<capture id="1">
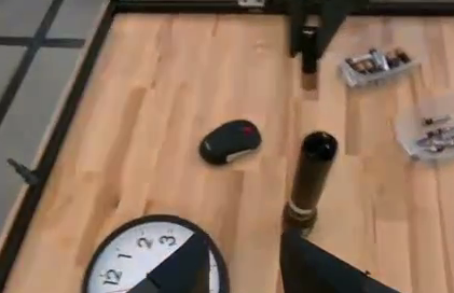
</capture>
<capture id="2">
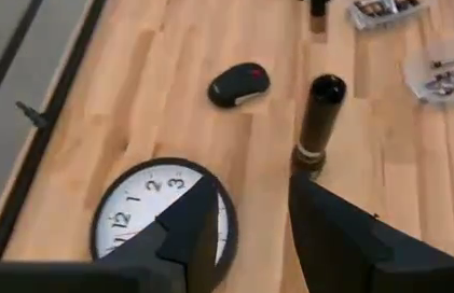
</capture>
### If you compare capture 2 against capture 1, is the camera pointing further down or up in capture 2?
down

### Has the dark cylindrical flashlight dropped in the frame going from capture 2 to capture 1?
yes

